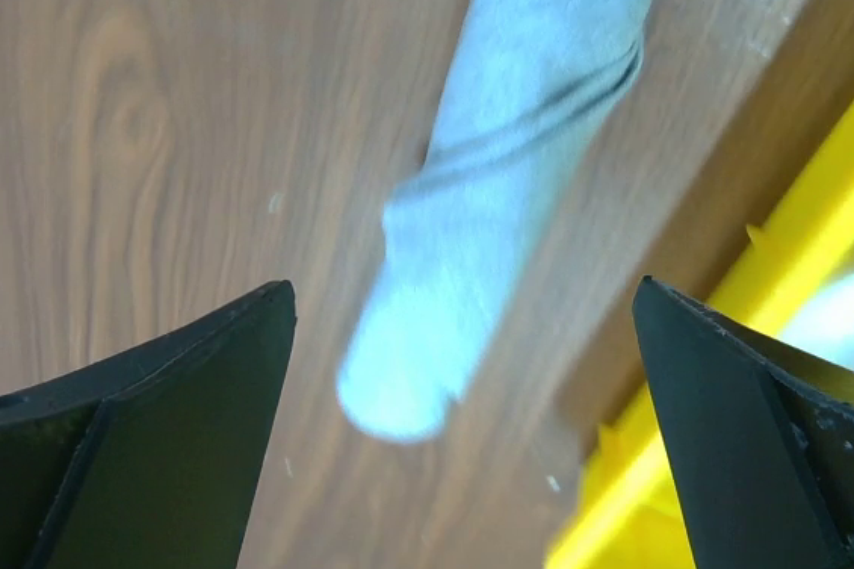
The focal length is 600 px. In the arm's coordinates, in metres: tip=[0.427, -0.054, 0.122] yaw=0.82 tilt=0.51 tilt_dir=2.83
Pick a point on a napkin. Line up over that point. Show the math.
Napkin: at (502, 168)
Spot straight below the gripper: (511, 195)
Error right in the image ≈ -0.002 m
Error up in the image ≈ 0.010 m
Image right, in the arm's axes = (cos(yaw), sin(yaw)) = (cos(0.82), sin(0.82)) = (0.682, 0.731)
Image up, in the arm's axes = (-sin(yaw), cos(yaw)) = (-0.731, 0.682)
Move = error right × image right + error up × image up = -0.002 × (0.682, 0.731) + 0.010 × (-0.731, 0.682) = (-0.009, 0.005) m
New position = tip + move = (0.427, -0.054) + (-0.009, 0.005) = (0.418, -0.049) m
Length of the move = √((-0.009)² + 0.005²) = 0.010 m
Lined up before moving (within 0.02 m)? 0.010 < 0.02, so yes
